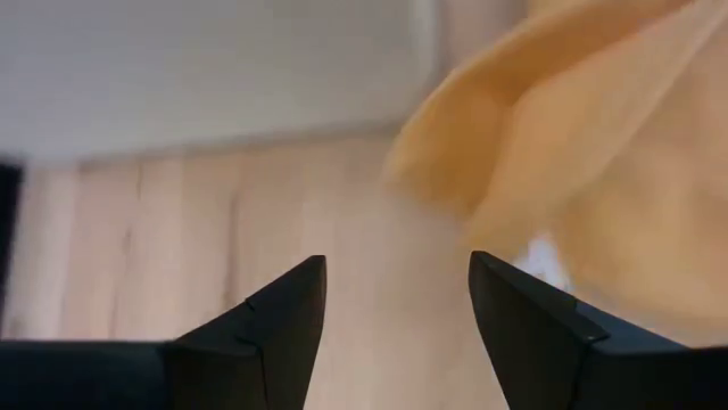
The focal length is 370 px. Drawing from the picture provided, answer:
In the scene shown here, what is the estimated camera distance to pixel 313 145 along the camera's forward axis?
0.215 metres

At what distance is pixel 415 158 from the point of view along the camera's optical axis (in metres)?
0.189

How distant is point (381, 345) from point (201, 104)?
18.7 centimetres

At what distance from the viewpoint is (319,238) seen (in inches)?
8.06

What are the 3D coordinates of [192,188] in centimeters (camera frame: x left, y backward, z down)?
(11.1, -23.5, -1.3)

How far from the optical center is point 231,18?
0.795ft

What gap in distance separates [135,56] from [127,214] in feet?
0.367

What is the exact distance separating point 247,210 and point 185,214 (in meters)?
0.045

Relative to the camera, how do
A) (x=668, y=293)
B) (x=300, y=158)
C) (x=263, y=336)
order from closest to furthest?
(x=263, y=336) → (x=668, y=293) → (x=300, y=158)

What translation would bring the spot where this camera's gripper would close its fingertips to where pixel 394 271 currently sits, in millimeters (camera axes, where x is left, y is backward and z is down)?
(-4, -83, 14)

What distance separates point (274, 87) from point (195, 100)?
2.27 inches

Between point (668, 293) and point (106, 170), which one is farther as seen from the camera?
point (106, 170)

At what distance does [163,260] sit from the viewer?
0.755ft

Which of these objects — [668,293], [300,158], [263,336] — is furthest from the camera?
[300,158]

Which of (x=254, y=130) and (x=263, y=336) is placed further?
(x=254, y=130)

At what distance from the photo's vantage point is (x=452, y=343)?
0.592ft

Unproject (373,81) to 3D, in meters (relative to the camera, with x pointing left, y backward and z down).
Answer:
(-0.004, -0.211, -0.073)

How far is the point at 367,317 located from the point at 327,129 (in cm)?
10.8

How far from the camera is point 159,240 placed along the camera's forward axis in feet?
0.771

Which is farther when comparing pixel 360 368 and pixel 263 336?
pixel 360 368

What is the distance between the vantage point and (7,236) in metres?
0.268

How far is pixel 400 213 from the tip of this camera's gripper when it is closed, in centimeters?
8.8

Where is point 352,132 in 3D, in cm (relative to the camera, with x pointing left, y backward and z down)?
(0.9, -21.0, -4.3)

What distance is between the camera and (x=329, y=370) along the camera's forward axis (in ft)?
0.631

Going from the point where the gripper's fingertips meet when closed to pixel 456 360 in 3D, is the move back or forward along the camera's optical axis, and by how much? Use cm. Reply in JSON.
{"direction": "forward", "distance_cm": 6.9}

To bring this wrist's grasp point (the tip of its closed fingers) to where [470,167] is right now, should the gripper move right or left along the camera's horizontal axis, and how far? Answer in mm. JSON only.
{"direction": "right", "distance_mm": 43}

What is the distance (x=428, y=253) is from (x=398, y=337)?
1.78 inches
